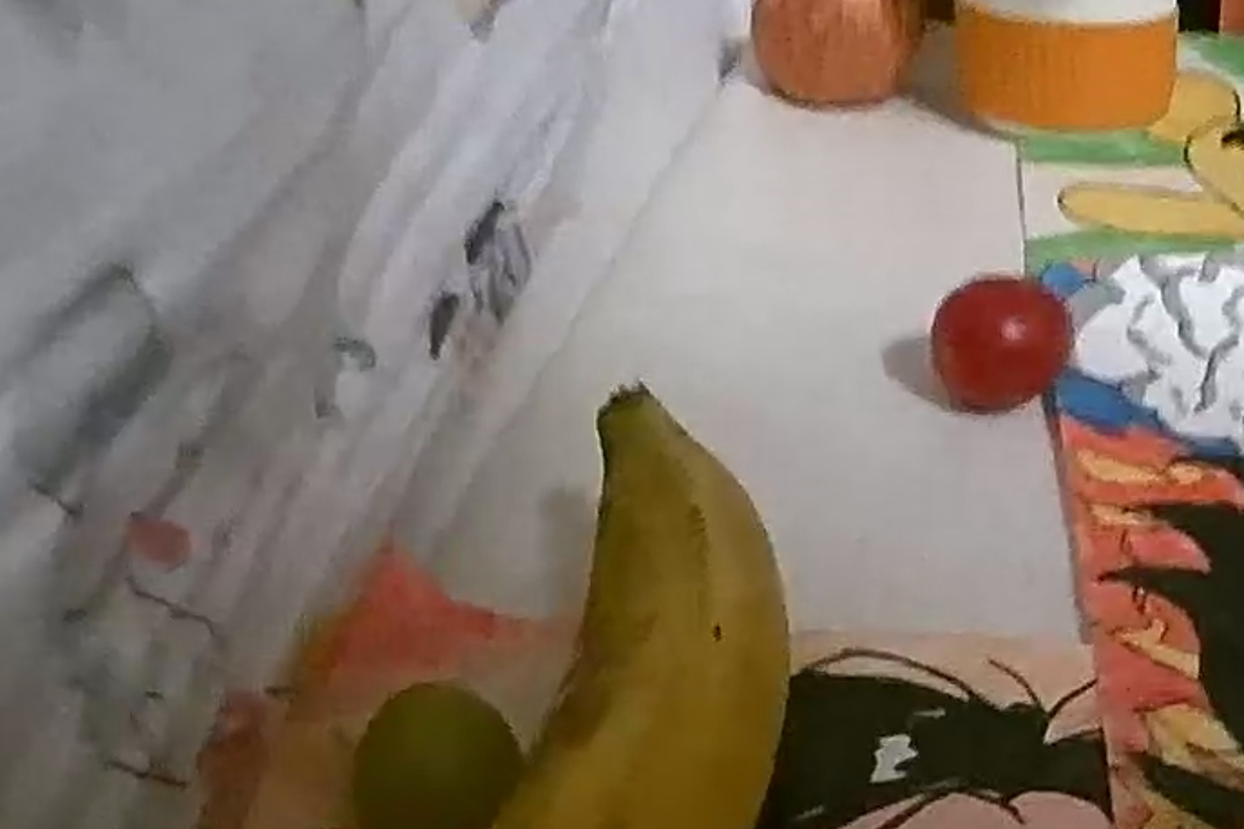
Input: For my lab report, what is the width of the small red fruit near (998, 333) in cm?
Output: 3.2 centimeters
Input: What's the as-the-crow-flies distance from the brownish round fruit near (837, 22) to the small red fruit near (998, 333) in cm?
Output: 21.4 centimeters
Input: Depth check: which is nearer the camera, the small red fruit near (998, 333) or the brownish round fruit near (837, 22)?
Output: the small red fruit
